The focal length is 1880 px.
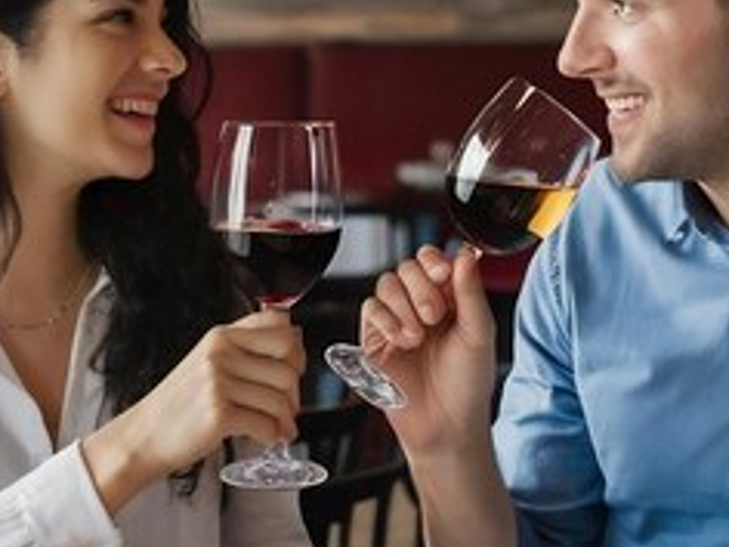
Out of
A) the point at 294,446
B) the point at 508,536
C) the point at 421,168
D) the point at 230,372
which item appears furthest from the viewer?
the point at 421,168

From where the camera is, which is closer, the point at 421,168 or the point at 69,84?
the point at 69,84

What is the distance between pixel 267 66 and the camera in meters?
7.08

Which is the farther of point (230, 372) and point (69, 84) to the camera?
point (69, 84)

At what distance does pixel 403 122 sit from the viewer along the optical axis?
23.3 feet

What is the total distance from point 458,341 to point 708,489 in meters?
0.30

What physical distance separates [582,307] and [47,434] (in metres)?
0.51

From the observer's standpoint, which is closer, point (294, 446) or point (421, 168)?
point (294, 446)

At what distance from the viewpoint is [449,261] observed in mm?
1582

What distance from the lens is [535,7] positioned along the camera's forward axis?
7.19 metres

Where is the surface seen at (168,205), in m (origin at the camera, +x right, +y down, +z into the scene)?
(-0.20, -0.07, 1.89)

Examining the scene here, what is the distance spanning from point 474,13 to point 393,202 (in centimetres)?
152

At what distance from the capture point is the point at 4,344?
1759 millimetres

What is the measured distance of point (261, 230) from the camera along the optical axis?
4.76ft

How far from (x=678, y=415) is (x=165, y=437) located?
52 centimetres

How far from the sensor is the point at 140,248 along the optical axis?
1838mm

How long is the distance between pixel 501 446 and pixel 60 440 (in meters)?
0.42

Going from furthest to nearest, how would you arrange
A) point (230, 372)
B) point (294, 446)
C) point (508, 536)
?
point (294, 446) > point (508, 536) > point (230, 372)

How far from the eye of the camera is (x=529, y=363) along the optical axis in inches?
71.8

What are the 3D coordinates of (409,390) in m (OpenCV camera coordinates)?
(0.04, 0.10, 1.60)

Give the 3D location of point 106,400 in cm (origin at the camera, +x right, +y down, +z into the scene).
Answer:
(-24, 12, 173)

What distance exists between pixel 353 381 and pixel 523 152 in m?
0.24

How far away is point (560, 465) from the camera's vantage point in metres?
1.78
